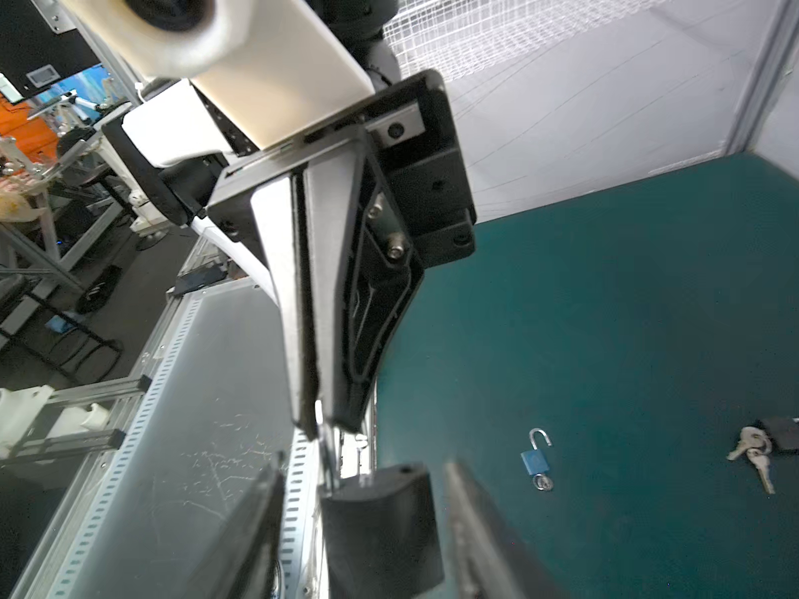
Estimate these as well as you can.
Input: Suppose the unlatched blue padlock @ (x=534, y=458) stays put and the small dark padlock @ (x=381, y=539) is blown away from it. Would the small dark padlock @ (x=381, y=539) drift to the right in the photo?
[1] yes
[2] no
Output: 2
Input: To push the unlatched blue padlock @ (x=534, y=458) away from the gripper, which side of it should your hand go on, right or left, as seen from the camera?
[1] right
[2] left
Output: 2
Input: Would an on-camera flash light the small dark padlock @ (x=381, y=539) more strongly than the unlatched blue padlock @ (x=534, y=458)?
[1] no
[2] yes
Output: 2
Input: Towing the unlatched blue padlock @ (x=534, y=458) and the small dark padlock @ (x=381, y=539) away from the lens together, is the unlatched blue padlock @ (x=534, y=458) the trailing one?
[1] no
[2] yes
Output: 1
